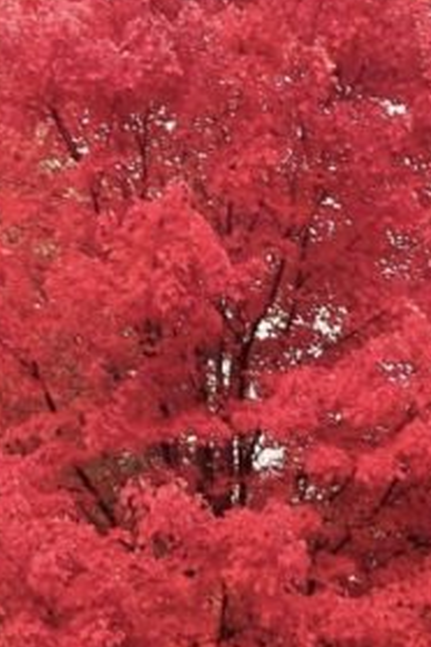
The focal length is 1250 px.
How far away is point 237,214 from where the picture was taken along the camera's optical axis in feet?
30.3

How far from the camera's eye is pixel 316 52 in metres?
8.58

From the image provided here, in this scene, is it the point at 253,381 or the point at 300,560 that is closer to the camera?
the point at 300,560

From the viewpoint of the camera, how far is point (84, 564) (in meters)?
7.41

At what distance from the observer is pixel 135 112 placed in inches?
365

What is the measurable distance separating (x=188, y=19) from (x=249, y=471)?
3295mm

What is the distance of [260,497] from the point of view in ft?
29.2

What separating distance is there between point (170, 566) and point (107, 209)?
2.81 meters

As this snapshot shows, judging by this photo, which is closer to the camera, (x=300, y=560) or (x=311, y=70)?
(x=300, y=560)

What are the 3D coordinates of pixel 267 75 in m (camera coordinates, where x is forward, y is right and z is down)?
(9.14, 0.37, -1.77)

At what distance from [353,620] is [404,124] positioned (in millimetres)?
3741

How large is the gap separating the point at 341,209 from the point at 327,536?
2.41m

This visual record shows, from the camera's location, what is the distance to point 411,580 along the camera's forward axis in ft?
26.2

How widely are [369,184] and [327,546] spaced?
2.64 m

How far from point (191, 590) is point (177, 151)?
3.52 meters

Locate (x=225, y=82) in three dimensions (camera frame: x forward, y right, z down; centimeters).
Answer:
(932, 7, -176)

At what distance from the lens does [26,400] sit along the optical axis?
900 cm

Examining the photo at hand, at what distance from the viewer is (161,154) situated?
9.55 m

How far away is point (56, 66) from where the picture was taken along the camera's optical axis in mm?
8628

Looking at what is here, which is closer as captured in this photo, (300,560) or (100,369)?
(300,560)

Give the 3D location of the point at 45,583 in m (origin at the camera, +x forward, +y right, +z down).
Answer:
(7.11, -0.98, 1.49)
